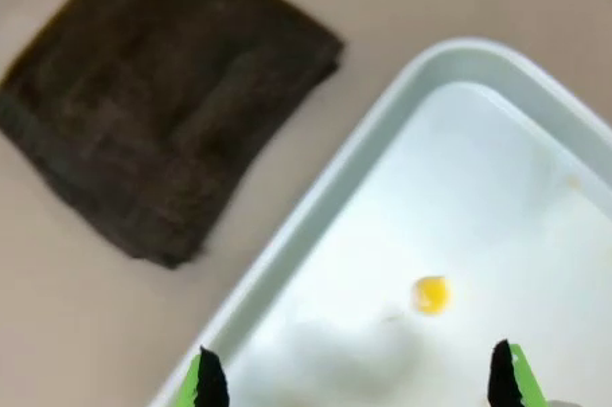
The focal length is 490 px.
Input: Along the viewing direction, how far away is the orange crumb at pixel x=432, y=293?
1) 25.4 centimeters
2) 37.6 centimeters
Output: 1) 25.4 centimeters
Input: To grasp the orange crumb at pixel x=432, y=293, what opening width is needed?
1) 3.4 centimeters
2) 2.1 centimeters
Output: 2) 2.1 centimeters
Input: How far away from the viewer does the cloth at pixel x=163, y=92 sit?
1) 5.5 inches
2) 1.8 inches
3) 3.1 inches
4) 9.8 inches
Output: 4) 9.8 inches
